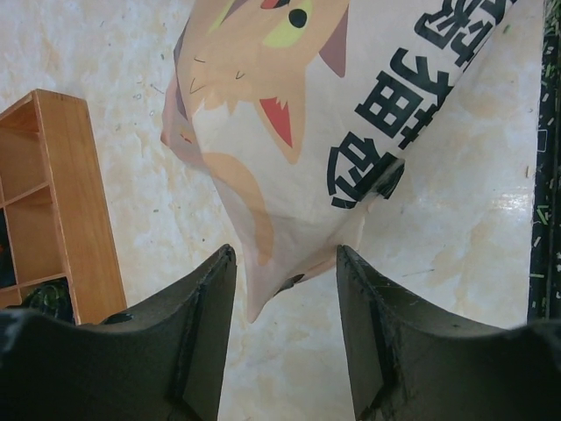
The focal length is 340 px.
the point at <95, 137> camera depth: 13.7in
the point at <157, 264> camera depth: 12.5in
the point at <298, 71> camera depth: 5.3in
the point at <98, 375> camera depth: 1.9in
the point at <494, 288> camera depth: 7.8in
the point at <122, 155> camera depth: 13.1in
